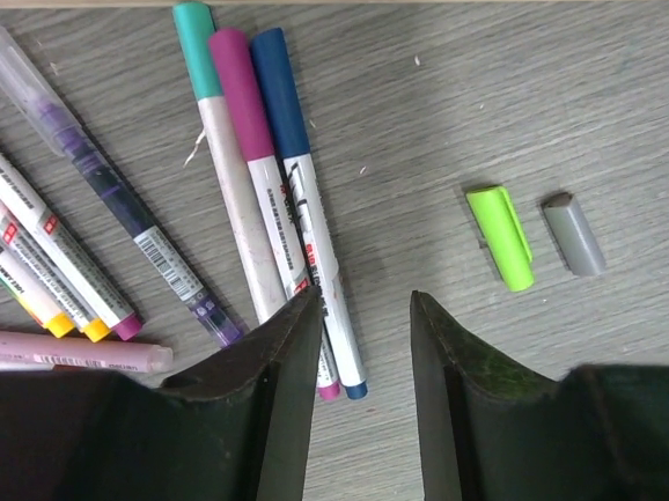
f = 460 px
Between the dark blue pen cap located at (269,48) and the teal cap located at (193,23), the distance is 0.026 metres.
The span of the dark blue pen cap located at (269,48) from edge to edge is 0.011 metres.
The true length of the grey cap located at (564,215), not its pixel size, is 0.032 metres.
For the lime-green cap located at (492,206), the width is 0.015 metres.
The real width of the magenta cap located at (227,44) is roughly 0.011 metres.
